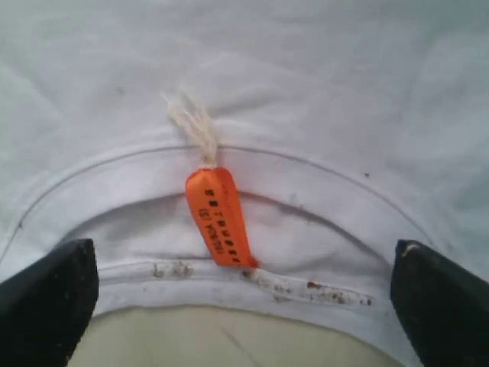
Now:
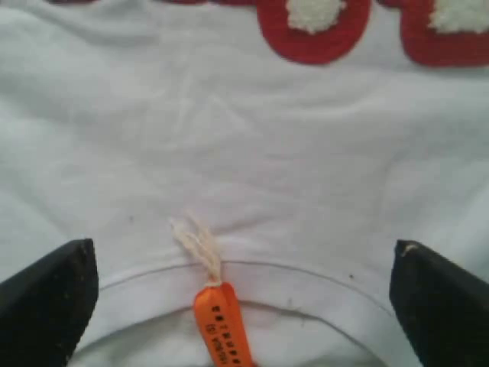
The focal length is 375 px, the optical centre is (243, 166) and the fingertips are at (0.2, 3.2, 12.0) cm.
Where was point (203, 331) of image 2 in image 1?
[196, 216]
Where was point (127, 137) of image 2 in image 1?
out of view
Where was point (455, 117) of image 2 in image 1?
out of view
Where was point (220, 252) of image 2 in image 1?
[217, 135]
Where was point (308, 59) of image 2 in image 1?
out of view
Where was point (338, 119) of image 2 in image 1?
out of view
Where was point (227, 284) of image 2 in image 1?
[224, 171]
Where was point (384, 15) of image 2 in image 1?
out of view
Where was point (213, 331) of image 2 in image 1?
[207, 217]
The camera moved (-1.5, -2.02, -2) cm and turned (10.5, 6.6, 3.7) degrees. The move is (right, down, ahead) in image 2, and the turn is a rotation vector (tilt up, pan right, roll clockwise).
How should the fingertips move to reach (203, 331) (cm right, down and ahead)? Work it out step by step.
In image 1: (196, 216)
Lens distortion: small
With the camera's turn undone = (196, 216) rotated by (-10.5, -6.6, -3.7) degrees = (154, 295)
Parallax in x = 154 - 203 = -49 px
Pixels from centre = 154 - 243 = -89 px
Depth = (focal length · move right - pixels from centre · move ahead) / parallax = (375 · (-1.5) - (-89) · (-2)) / (-49) = (-562.5 - 178) / (-49) = -740.5 / (-49) = 15.1 cm
Right of the camera = (x - centre x) · depth / focal length = (203 - 243) · 15.1 / 375 = -1.6 cm
Down from the camera = (y - centre y) · depth / focal length = (331 - 166) · 15.1 / 375 = 6.6 cm
Offset = (right, down, depth) - fingertips = (-1.6, 6.6, 15.1) - (0.2, 3.2, 12.0) = (-1.8, 3.4, 3.1) cm
Between the fingers? no
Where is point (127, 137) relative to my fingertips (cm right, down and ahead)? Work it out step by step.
In image 1: out of view, so can't triangulate
Depth by eye ≈ 14.4 cm
Right of the camera = (x - centre x) · depth / focal length = (127 - 243) · 14.4 / 375 = -4.5 cm
Down from the camera = (y - centre y) · depth / focal length = (137 - 166) · 14.4 / 375 = -1.1 cm
Offset = (right, down, depth) - fingertips = (-4.5, -1.1, 14.4) - (0.2, 3.2, 12.0) = (-4.7, -4.3, 2.4) cm
Between the fingers? no
